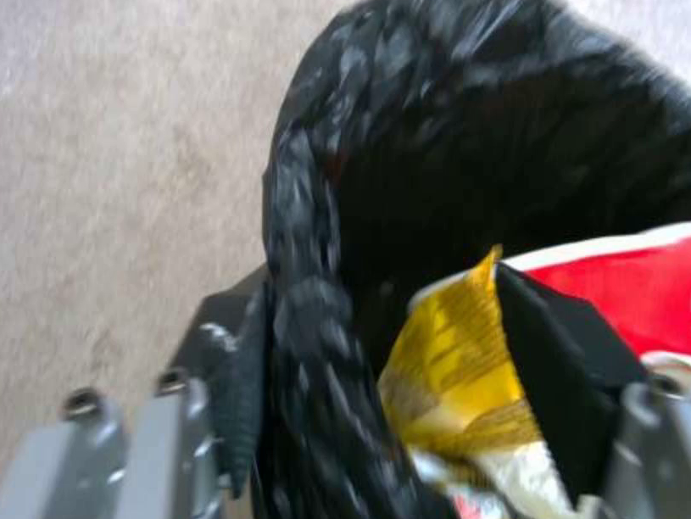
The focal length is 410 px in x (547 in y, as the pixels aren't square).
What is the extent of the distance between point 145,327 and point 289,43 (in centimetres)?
36.3

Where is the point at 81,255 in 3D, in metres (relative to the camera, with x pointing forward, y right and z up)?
(0.423, -0.271, 0.003)

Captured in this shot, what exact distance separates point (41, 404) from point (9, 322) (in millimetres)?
74

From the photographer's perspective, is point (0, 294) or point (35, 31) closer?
point (0, 294)

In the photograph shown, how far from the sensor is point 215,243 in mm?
453

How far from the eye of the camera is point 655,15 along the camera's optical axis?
2.706 ft

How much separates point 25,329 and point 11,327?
12 millimetres

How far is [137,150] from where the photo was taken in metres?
0.48

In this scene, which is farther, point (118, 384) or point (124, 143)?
point (124, 143)

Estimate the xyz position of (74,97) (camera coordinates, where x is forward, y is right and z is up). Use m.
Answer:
(0.503, -0.329, 0.147)

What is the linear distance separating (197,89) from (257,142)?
0.329 feet

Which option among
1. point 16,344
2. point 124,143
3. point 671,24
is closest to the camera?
point 16,344

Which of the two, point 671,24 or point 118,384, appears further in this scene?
point 671,24

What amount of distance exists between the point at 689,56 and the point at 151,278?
0.96 meters

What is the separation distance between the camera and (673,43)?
31.30 inches

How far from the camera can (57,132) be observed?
479mm

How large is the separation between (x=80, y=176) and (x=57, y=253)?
76 mm

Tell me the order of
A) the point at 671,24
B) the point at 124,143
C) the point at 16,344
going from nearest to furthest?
the point at 16,344 < the point at 124,143 < the point at 671,24

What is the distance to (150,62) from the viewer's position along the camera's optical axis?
545mm

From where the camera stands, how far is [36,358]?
377mm

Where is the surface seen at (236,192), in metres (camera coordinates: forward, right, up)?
(0.484, -0.127, 0.058)

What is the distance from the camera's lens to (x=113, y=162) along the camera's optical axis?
1.553 ft

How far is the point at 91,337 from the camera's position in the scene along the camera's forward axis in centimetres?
39.3
